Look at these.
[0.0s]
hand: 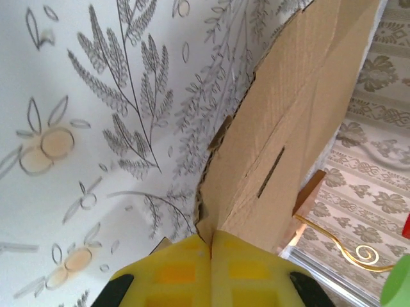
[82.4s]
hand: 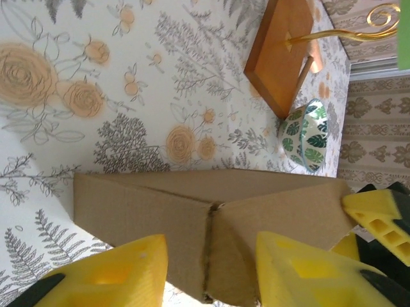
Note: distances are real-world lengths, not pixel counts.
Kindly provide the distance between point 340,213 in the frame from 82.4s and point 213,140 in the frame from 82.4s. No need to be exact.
16 cm
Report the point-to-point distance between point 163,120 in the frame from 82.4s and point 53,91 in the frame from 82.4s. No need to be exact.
10 cm
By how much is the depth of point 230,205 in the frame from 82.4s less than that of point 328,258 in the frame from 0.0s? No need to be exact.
73 cm
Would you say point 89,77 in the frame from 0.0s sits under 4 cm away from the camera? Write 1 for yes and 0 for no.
0
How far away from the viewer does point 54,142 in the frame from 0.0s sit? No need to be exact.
8 cm
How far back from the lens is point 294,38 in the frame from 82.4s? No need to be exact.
40 cm
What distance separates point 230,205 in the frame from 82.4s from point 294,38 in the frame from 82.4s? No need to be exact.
38 cm
